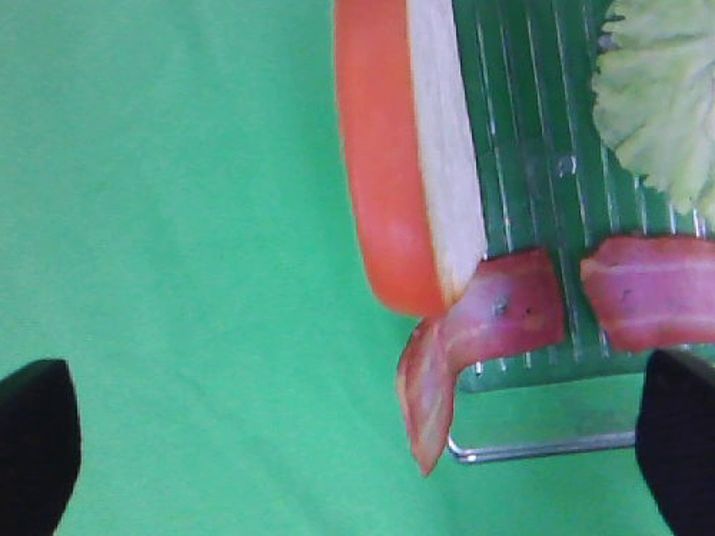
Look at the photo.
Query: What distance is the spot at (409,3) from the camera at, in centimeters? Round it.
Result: About 17 centimeters.
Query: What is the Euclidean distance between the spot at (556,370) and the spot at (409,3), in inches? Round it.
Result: About 8 inches.
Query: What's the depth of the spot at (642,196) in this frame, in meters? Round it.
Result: About 0.29 meters.
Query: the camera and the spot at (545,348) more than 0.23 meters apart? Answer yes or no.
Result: Yes.
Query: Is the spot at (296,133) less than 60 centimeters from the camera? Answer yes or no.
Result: Yes.
